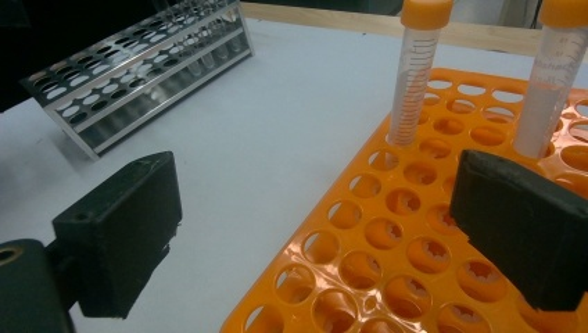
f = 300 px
Operator: How much distance separates the camera from the spot at pixel (463, 219), in metres? Digits only.
Robot: 0.086
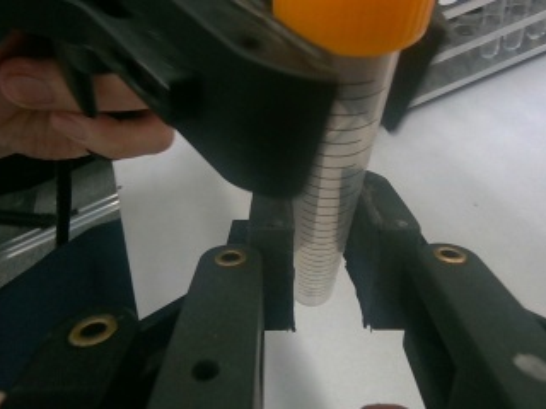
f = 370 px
Operator: How much distance separates the camera from the spot at pixel (342, 229), in metres? Digits only.
Robot: 0.091
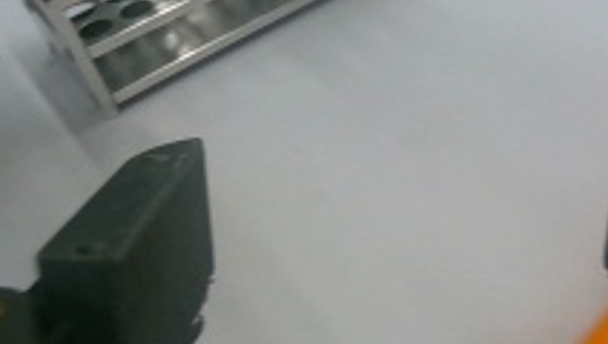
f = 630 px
Operator: How much distance separates the camera from the spot at pixel (291, 130), in metres? Digits only.
Robot: 0.316
